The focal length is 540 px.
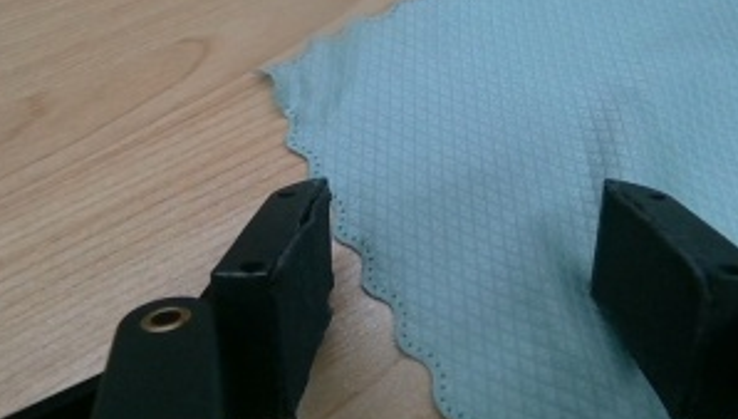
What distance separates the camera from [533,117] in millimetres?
126

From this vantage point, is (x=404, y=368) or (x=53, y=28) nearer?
(x=404, y=368)

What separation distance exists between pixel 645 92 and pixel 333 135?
7.7 centimetres

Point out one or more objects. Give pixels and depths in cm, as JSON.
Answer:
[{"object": "cloth", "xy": [630, 80], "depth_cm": 12.9}]

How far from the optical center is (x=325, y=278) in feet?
0.326

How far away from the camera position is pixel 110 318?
11.0cm

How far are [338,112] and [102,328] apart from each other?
0.221ft

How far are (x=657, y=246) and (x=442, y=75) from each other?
0.250ft

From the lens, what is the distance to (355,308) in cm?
10.7

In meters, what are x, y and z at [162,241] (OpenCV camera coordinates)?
(-0.043, 0.007, 0.117)

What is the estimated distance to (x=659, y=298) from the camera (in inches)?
2.83

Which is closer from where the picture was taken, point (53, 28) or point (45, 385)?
point (45, 385)

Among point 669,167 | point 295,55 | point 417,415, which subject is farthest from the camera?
point 295,55

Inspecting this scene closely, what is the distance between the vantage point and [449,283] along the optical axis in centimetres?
10.8

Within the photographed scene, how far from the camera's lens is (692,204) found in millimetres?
112

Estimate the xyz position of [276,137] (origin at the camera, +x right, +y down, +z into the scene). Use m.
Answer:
(-0.022, -0.017, 0.128)

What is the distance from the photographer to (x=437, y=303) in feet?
0.347

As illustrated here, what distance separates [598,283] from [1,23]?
0.549ft
